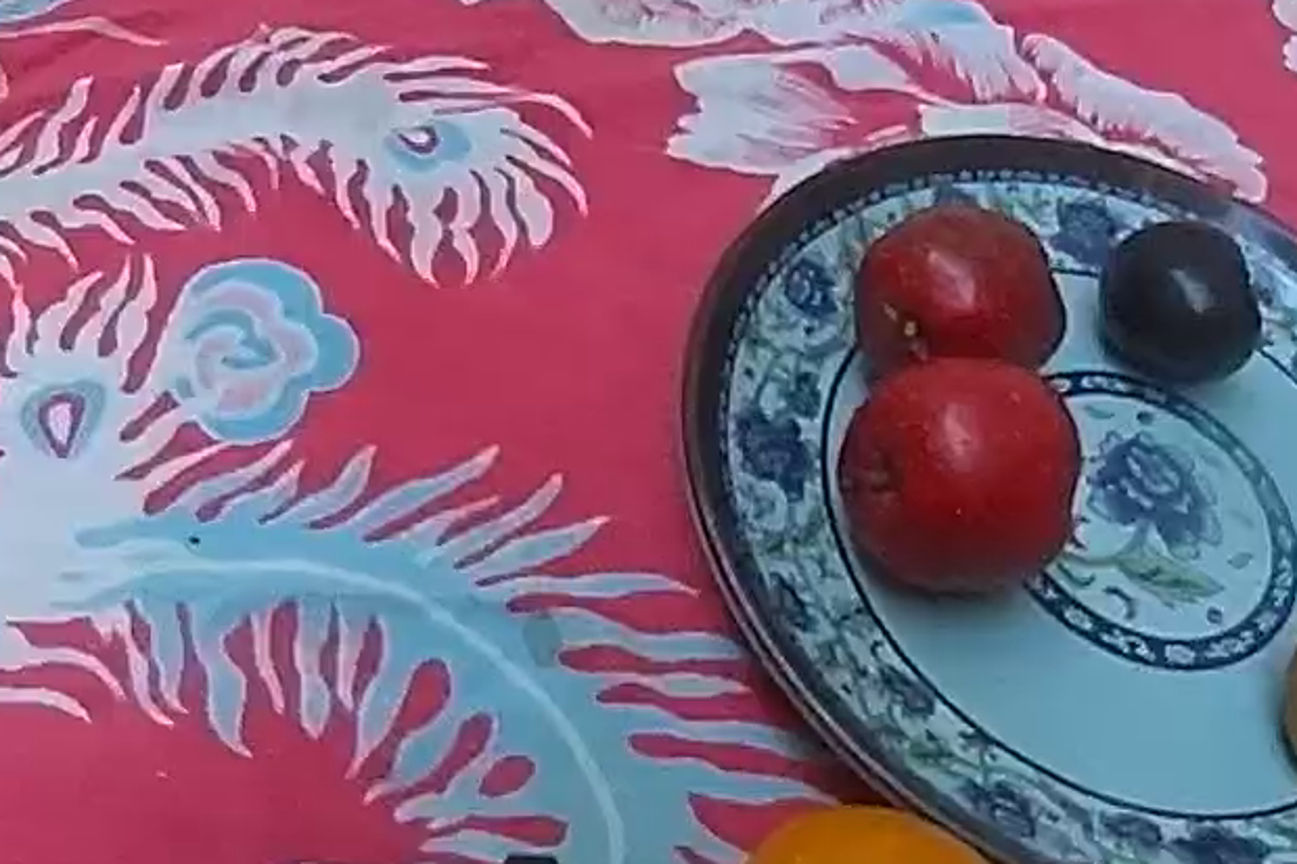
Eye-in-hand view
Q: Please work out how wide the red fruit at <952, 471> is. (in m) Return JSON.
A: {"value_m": 0.031}
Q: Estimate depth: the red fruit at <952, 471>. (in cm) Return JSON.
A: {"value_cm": 15.7}
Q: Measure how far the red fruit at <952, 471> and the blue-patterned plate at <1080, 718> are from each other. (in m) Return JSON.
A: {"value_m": 0.040}
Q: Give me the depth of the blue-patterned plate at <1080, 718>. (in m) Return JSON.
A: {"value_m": 0.171}
